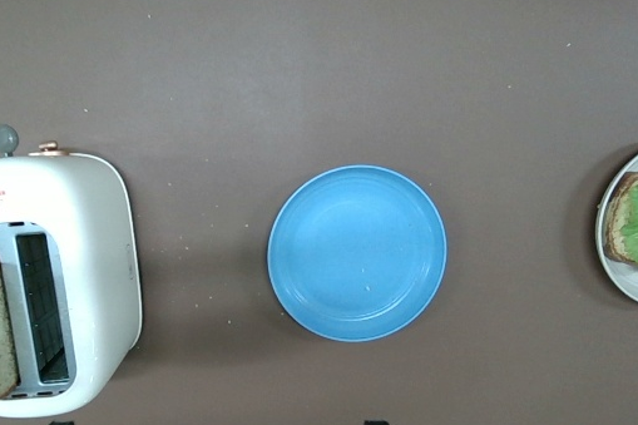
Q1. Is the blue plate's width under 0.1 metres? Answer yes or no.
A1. No.

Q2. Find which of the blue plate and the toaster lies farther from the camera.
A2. blue plate

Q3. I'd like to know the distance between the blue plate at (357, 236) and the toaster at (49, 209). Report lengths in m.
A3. 0.325

